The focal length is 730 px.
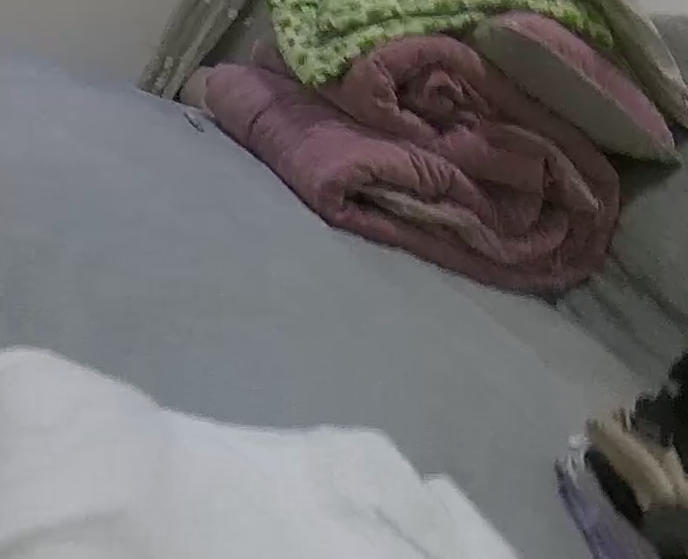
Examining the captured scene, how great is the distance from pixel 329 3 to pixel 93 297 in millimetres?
798

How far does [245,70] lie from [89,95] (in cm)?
28.0

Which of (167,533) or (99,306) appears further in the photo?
(99,306)

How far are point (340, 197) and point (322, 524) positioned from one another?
2.333ft

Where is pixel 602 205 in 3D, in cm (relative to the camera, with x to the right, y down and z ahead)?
(38.9, -12.6, 106.1)

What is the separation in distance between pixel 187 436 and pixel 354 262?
21.54 inches

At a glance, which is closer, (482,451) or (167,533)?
(167,533)

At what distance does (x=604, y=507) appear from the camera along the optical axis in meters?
0.404

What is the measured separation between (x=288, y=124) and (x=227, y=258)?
49.4 centimetres

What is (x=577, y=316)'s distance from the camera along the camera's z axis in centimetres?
105.1

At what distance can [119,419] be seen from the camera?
20.1 centimetres

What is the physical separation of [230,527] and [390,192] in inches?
29.70

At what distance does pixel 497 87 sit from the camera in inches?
37.61

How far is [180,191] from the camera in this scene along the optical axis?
0.713 meters

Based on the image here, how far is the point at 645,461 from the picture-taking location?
0.385 m

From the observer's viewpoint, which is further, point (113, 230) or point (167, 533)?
point (113, 230)

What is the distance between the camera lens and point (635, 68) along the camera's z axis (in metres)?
1.015

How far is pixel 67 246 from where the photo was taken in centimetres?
43.8

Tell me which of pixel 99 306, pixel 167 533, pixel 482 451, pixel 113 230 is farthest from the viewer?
pixel 113 230

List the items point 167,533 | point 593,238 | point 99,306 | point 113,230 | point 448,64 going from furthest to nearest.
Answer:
point 593,238, point 448,64, point 113,230, point 99,306, point 167,533

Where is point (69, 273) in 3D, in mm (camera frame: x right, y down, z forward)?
(-157, -8, 404)

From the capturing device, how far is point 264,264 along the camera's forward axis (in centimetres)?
59.6

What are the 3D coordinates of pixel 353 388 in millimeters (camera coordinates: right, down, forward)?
(6, 66, 439)
